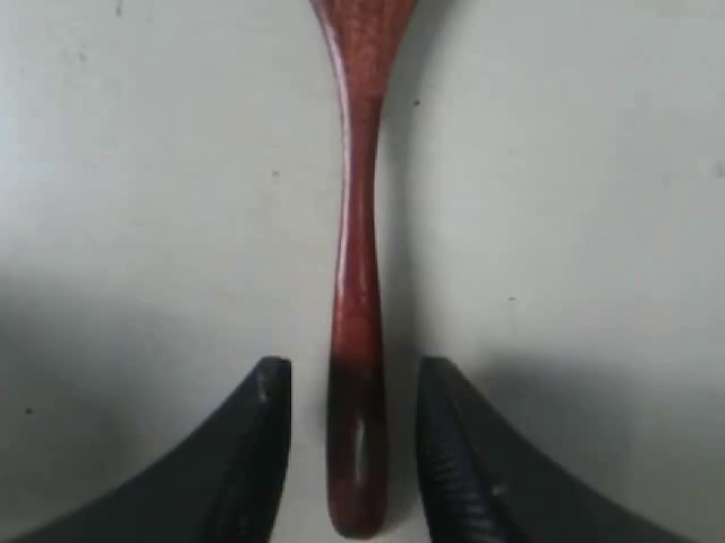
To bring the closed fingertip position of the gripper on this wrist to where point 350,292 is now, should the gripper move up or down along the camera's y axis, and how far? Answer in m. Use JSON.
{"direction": "up", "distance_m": 0.022}

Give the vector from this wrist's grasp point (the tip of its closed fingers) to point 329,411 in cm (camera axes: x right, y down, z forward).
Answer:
(-0.7, 0.6, 0.9)

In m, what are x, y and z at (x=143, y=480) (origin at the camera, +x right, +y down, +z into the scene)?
(-0.028, 0.029, 0.072)

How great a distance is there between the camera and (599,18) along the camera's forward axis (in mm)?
133

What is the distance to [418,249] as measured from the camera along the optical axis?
0.446ft

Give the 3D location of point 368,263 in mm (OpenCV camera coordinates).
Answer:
(2, 3, 126)

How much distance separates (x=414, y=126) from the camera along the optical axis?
0.134 metres

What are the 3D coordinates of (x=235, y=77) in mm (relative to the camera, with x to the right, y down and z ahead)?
(-29, -40, 132)

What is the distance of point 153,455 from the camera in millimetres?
139

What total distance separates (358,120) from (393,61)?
1.6 cm

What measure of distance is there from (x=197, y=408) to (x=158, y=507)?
76 mm

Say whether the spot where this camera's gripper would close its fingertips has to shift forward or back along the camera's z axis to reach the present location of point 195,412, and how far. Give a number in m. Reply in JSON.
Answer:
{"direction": "forward", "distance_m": 0.018}

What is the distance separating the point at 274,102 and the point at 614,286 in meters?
0.094

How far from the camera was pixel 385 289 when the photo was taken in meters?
0.136

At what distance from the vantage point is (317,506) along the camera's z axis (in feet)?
0.460

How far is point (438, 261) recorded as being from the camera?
0.447ft

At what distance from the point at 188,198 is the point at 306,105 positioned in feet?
0.118

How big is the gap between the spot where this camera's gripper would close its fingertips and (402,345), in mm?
22

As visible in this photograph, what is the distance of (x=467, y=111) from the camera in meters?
0.134

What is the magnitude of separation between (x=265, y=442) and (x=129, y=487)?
0.92 inches

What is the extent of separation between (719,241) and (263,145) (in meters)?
0.113

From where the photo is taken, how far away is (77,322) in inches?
5.35
